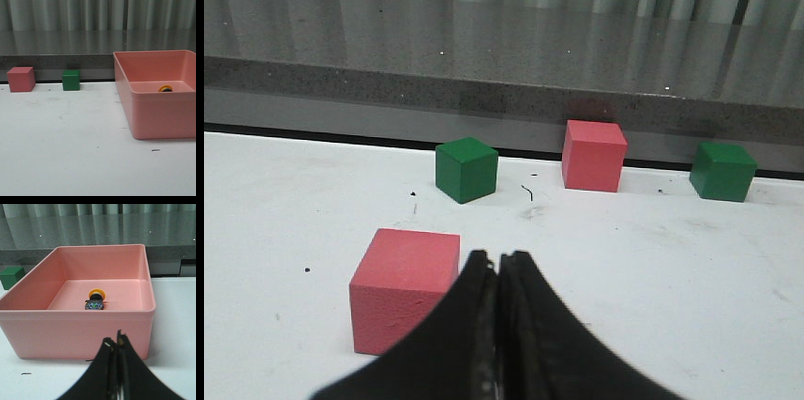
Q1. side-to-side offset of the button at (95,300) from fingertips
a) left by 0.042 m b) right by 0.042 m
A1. a

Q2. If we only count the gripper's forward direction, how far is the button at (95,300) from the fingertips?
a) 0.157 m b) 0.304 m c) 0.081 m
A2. b

